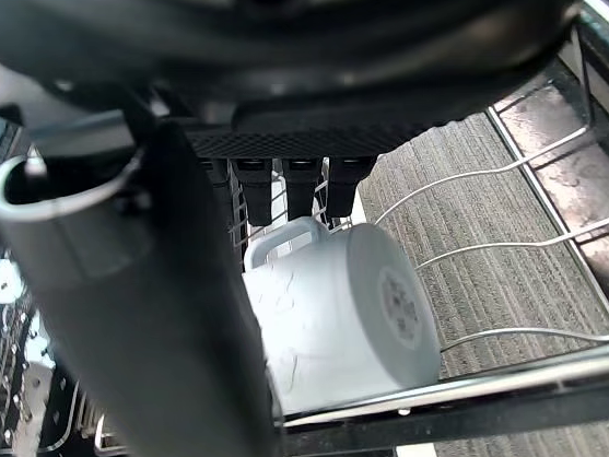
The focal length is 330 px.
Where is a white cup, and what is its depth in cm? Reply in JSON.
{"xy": [340, 329], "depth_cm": 9.3}
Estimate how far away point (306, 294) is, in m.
0.100
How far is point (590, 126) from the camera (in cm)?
51.9
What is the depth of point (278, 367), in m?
0.101
